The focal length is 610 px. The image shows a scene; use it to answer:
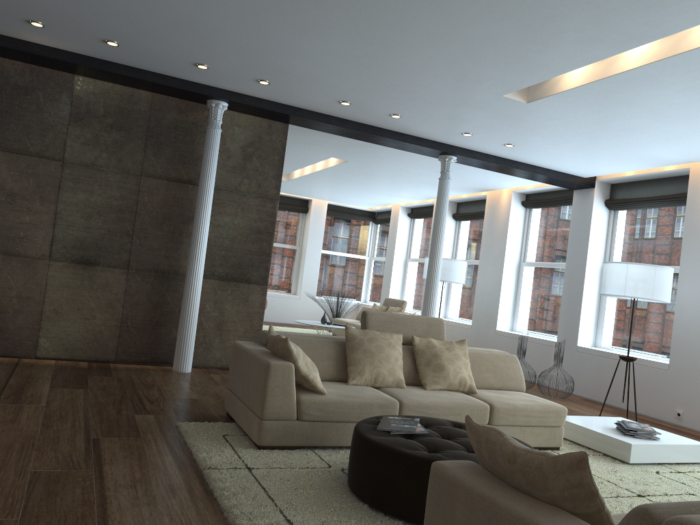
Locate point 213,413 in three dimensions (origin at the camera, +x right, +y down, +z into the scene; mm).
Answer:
(-1070, 1188, 4755)

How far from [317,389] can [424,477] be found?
4.17 ft

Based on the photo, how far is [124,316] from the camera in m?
6.40

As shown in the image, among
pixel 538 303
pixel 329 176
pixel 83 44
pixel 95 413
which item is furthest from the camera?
pixel 329 176

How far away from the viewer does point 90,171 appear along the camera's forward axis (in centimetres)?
624

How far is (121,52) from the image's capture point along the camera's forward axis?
5.61 m

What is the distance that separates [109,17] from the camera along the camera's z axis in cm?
479

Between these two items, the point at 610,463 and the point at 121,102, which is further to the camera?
the point at 121,102

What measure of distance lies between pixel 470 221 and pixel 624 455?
7.37 metres

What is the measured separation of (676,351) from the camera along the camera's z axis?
703 cm

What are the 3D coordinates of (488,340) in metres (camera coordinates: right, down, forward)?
(2.33, 1.32, 10.19)

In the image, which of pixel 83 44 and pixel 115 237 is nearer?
pixel 83 44

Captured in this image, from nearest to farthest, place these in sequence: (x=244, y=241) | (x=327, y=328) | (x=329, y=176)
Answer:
(x=244, y=241), (x=329, y=176), (x=327, y=328)

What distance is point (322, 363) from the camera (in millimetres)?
4616

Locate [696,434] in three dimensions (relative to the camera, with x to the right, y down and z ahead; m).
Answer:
(3.72, 1.84, 6.50)

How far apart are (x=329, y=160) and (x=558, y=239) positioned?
389 cm

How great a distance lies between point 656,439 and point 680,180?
13.0 feet

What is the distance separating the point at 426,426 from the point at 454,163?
5.46 meters

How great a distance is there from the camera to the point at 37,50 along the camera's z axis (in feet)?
18.5

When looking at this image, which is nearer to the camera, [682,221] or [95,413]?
[95,413]

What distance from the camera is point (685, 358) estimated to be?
6.91 meters

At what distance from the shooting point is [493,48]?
14.6ft

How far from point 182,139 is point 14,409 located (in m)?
3.41
